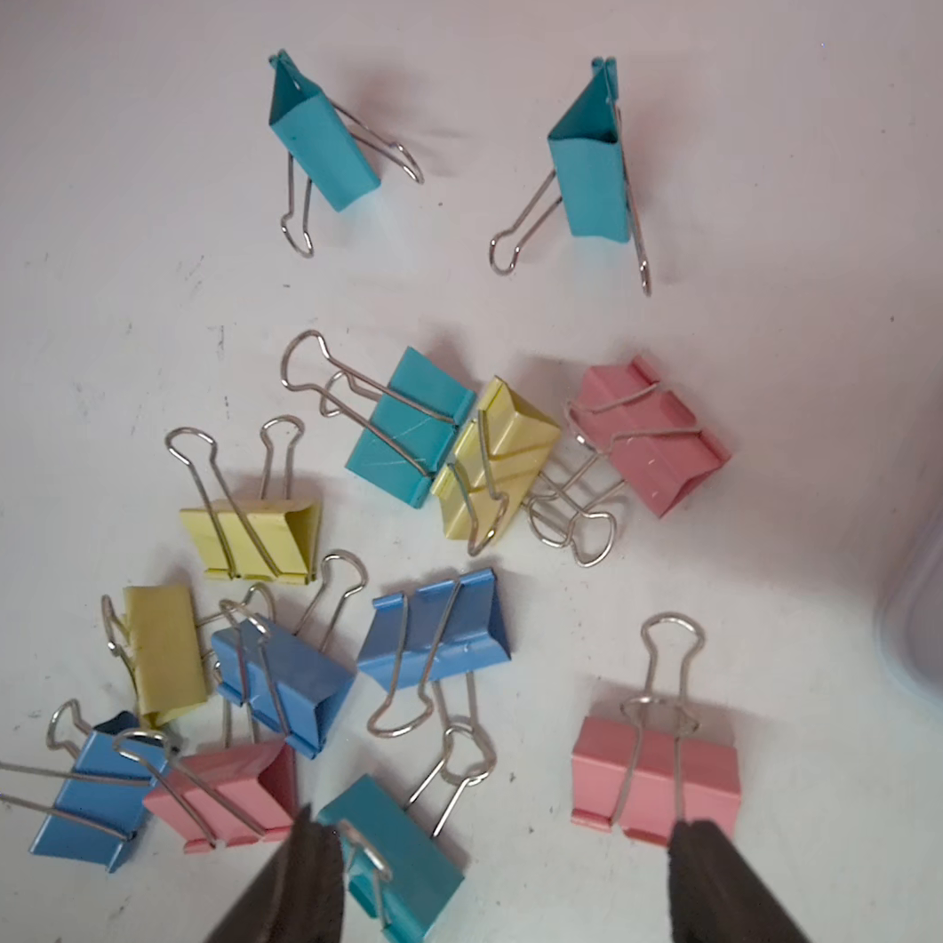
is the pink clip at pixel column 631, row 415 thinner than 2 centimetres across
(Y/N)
N.
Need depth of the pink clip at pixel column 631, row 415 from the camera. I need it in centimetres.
Around 21.1 centimetres.
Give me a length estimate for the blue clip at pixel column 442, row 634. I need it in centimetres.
Around 5.7 centimetres.
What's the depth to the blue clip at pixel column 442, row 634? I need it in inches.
Around 8.5 inches.
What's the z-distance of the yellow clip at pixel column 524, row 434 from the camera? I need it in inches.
Around 8.6 inches.
